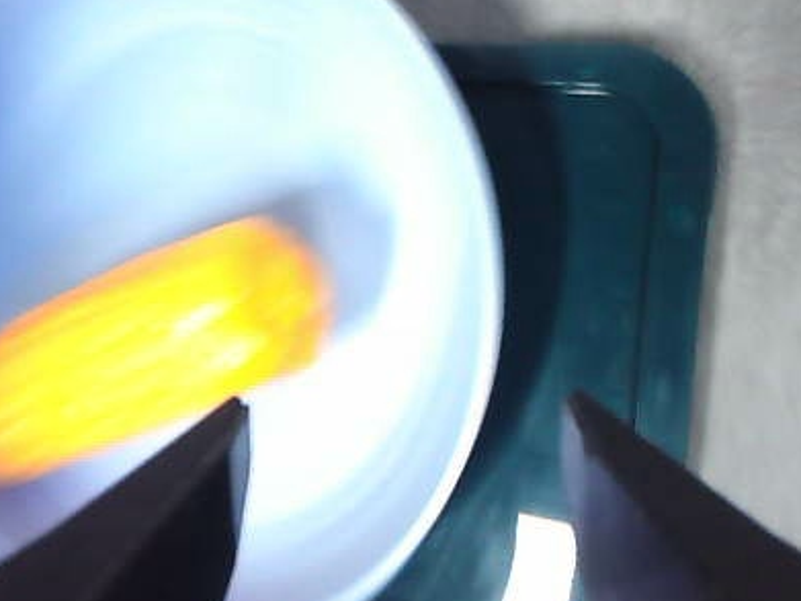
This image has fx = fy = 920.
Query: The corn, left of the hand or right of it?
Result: left
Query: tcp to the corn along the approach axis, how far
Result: 9.7cm
